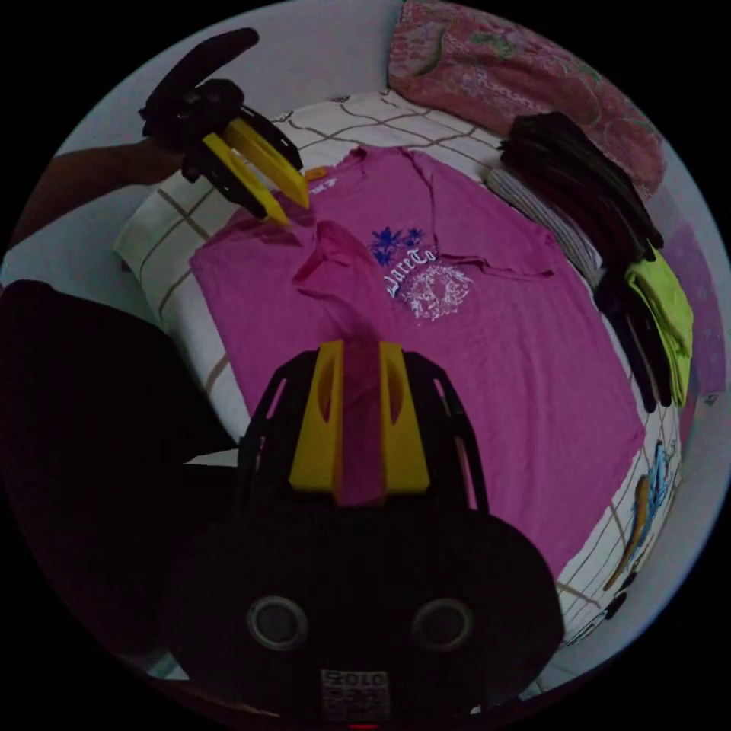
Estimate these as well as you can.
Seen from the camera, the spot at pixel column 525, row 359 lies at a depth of 0.285 metres.
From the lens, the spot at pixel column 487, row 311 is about 0.292 metres away.
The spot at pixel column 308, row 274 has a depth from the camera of 0.292 metres.
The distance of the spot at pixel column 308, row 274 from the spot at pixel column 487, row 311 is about 0.280 metres.
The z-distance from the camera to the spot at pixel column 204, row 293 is 0.285 metres.
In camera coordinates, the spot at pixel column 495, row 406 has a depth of 0.275 metres.
